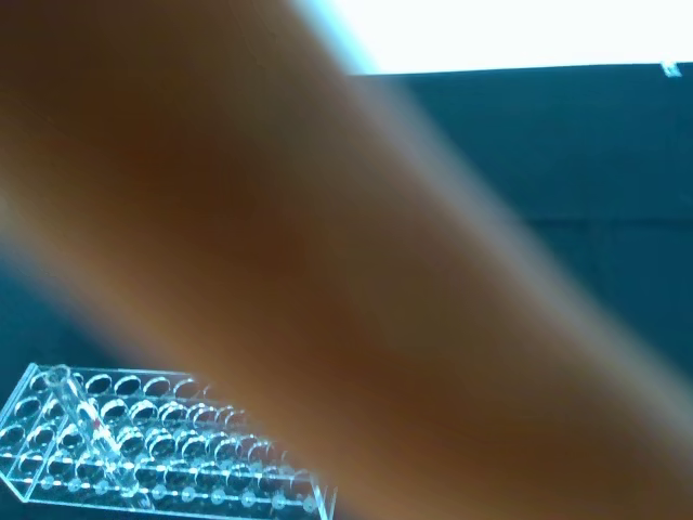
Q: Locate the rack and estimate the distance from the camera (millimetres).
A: <201, 462>, 529 mm
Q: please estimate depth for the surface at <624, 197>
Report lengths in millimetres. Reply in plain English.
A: The depth of the surface at <624, 197> is 725 mm.
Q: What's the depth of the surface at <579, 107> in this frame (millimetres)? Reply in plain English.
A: The distance from the camera to the surface at <579, 107> is 865 mm.
